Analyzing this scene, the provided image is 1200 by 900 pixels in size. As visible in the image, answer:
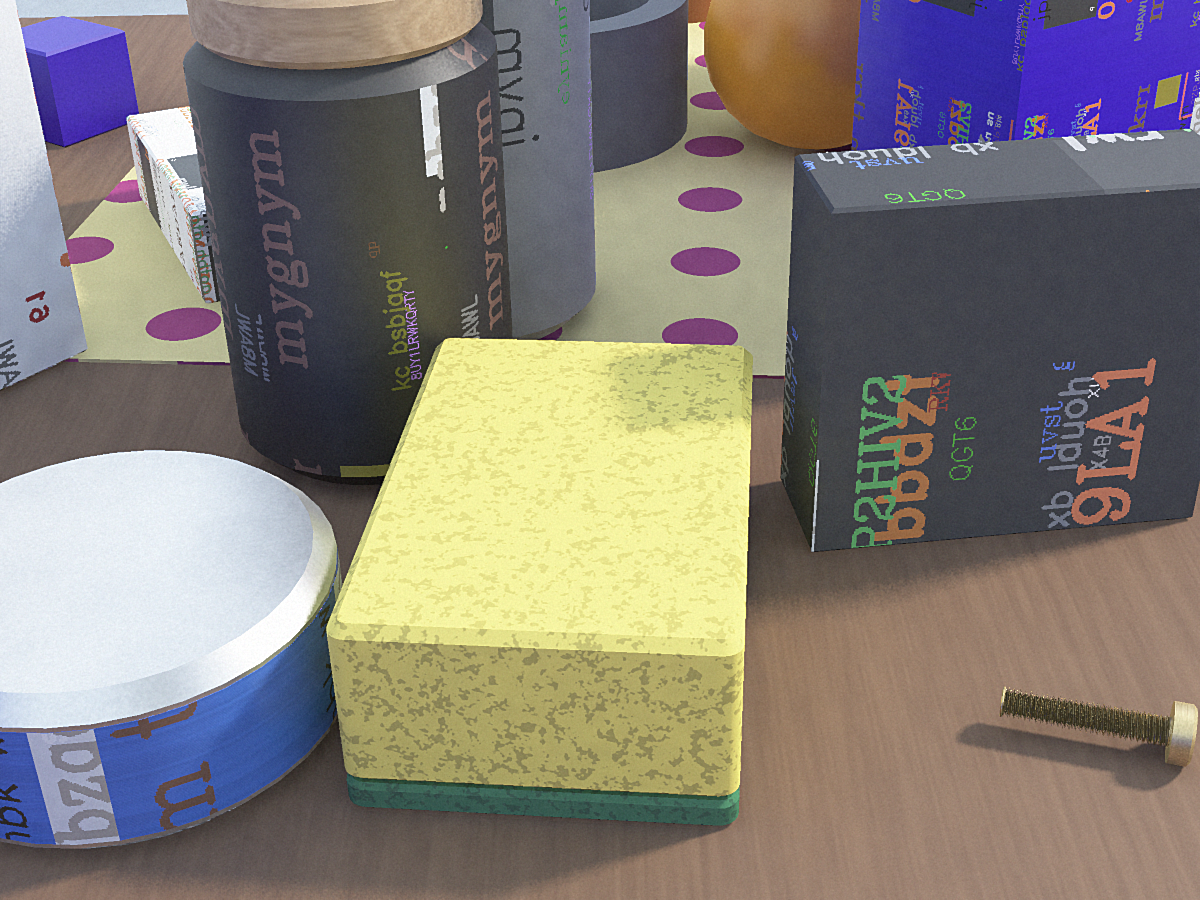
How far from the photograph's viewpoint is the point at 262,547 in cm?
29.8

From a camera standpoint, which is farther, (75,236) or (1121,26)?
(75,236)

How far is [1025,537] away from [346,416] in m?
0.155

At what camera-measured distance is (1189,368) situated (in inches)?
13.43

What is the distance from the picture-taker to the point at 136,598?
28.5 cm

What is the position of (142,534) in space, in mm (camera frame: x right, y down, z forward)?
(-86, 16, 303)

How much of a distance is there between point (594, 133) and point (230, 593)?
29.4cm

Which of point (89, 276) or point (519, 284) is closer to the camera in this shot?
point (519, 284)

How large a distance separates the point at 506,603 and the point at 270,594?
1.76 inches

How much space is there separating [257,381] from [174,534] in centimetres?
7.3

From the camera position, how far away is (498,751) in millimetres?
278

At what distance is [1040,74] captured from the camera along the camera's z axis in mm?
388

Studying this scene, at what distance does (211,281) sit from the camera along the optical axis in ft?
1.517

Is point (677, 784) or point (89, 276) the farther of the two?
point (89, 276)

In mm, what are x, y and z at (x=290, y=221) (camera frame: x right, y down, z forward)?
(-65, -48, 340)

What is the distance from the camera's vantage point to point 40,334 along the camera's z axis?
42.7cm

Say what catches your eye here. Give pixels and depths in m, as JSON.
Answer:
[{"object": "block", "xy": [79, 78], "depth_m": 0.577}, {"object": "box", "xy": [993, 338], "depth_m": 0.331}]

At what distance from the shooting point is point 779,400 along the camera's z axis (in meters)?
0.413
